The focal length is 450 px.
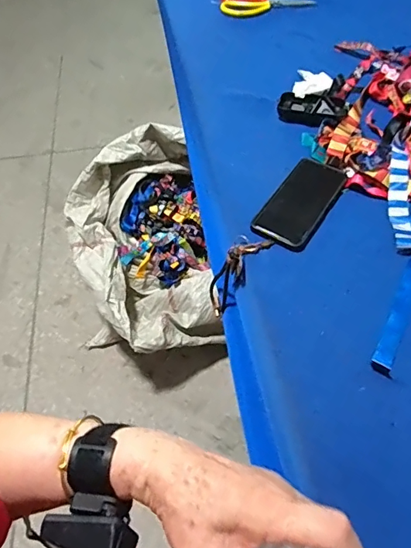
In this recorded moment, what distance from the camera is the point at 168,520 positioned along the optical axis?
0.993 ft

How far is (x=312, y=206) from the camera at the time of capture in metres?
0.616

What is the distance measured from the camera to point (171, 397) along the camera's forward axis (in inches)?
48.90

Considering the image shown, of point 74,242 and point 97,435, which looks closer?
point 97,435

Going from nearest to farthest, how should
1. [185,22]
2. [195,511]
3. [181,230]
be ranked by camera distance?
[195,511]
[185,22]
[181,230]

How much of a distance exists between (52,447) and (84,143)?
5.821 ft

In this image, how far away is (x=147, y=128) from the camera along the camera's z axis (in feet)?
3.886

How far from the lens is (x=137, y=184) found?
48.10 inches

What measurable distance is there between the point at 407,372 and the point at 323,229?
213 mm

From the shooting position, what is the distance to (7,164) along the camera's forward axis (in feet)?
6.092

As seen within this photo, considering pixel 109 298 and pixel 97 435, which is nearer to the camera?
pixel 97 435

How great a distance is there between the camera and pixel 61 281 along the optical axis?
4.933 ft

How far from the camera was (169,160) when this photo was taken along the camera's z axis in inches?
49.88

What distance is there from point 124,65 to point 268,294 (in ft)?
6.850

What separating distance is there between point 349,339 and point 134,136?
882 mm

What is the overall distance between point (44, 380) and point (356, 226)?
100.2 cm

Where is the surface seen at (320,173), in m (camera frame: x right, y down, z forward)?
(0.164, -0.144, 0.636)

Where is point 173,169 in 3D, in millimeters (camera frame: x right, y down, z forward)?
(-90, -297, 1265)

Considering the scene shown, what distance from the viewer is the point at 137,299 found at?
1268 millimetres

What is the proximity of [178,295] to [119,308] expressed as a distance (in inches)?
6.34

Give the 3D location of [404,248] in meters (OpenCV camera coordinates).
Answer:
(0.256, -0.033, 0.580)

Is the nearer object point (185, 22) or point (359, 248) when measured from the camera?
point (359, 248)

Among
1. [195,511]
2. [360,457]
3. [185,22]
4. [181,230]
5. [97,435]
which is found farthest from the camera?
[181,230]
